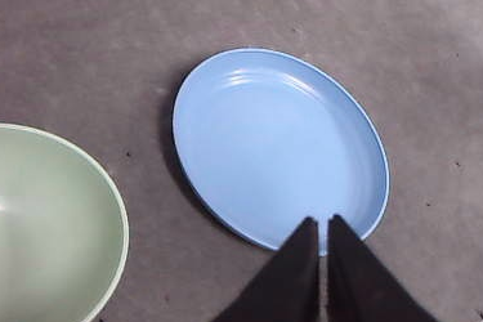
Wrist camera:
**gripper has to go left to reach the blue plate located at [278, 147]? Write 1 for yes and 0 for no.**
1

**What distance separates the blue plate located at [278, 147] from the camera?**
It's about 50.5 centimeters away.

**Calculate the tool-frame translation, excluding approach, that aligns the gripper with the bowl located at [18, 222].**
Move 19.6 centimeters left and 13.7 centimeters down.

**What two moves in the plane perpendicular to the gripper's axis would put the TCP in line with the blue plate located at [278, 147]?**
Shift 4.0 centimeters left and 15.0 centimeters down.

